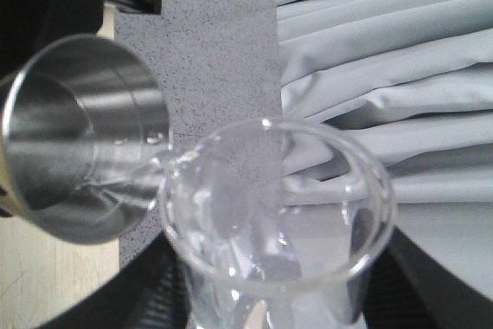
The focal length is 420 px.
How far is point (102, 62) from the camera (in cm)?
10.5
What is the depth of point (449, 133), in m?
0.490
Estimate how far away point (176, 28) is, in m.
0.391
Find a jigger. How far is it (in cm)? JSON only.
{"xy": [85, 117], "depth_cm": 11.6}
